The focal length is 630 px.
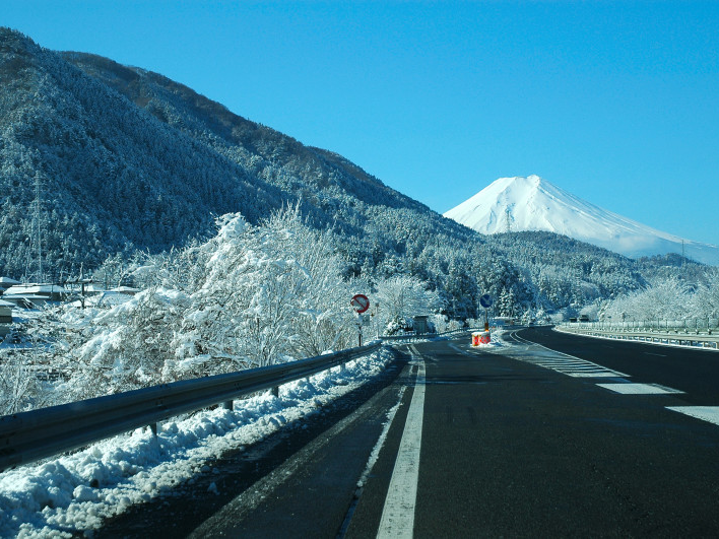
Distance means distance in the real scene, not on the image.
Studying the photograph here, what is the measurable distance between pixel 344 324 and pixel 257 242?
13033 millimetres

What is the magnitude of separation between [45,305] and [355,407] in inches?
399

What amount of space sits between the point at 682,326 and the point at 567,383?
3632cm

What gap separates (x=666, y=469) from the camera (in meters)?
5.96

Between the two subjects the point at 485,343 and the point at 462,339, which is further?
the point at 462,339

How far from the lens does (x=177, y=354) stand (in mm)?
15205

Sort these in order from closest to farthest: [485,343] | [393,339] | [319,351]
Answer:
[319,351]
[485,343]
[393,339]

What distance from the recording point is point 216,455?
7.06 m

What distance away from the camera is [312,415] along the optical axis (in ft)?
34.0

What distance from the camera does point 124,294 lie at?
16812 millimetres

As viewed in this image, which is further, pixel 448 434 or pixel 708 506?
pixel 448 434

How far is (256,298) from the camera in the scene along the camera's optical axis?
17.8 metres

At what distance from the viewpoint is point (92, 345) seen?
14434 mm

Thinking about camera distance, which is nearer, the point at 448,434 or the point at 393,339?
the point at 448,434

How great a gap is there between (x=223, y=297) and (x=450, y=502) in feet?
43.2

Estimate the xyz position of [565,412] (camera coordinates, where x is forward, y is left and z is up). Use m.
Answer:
(9.95, -3.28, -2.29)

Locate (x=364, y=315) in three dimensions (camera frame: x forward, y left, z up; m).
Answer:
(27.41, -0.20, -2.00)

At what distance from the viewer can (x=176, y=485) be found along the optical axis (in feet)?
18.9

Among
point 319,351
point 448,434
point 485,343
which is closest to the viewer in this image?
point 448,434

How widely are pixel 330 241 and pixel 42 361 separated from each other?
17.2m

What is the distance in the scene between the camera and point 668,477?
565cm

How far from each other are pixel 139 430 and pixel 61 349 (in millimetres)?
9600

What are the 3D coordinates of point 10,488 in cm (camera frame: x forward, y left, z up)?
(488, 268, -169)
